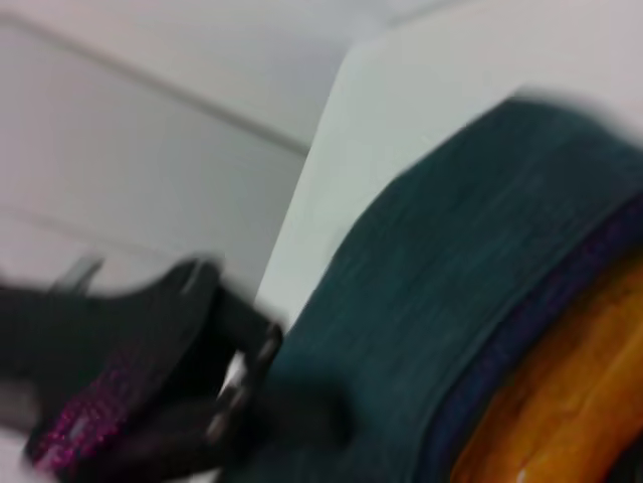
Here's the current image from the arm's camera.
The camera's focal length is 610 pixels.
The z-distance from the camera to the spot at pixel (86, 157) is 108 cm.
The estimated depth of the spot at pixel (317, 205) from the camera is 67 cm.
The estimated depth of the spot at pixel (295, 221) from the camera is 70 cm.
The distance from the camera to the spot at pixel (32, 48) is 100 cm.
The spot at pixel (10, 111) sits 102 cm from the camera.
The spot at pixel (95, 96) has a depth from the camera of 105 cm.
